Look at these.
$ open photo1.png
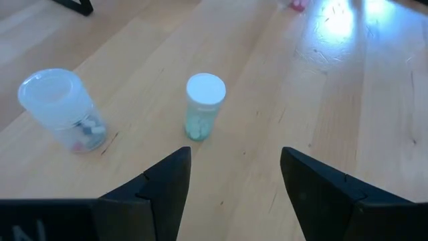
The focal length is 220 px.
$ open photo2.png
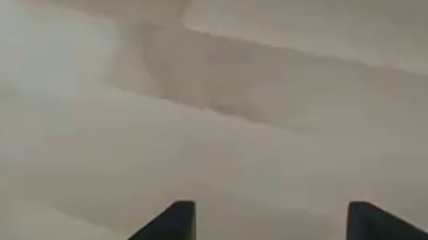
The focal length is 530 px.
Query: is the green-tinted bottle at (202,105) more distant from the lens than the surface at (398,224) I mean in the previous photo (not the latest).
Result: Yes.
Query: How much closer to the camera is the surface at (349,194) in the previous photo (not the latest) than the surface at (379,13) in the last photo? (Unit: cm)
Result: 23.6 cm.
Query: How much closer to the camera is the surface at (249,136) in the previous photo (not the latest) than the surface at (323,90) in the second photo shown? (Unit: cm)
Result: 10.3 cm.
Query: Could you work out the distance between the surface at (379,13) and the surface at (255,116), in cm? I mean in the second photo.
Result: 9.4 cm.
